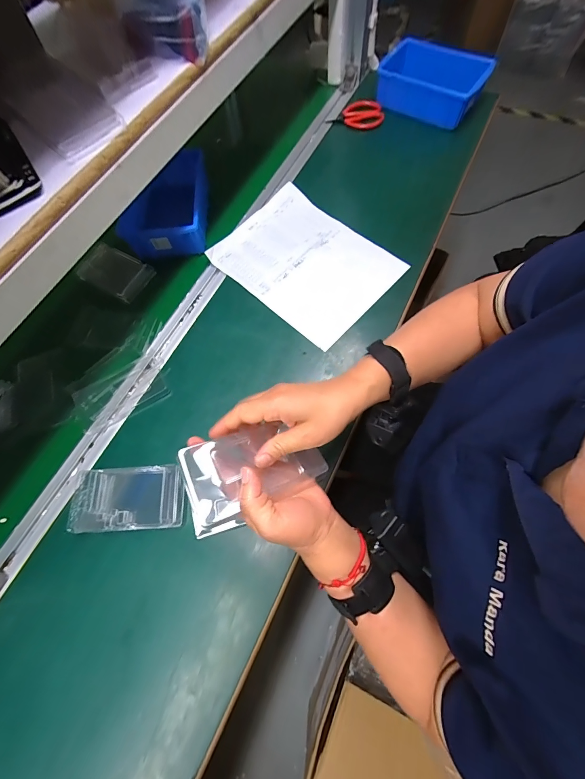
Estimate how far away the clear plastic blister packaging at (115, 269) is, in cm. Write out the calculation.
Edges: (85, 257), (144, 288)
Actual size ≈ 11.5 cm
Apparent size = √((144 − 85)² + (288 − 257)²) = 67 px
Focal length ≈ 320 px
Distance from the camera = focal length × actual size / apparent size = 320 × 11.5 / 67 = 54.9 cm
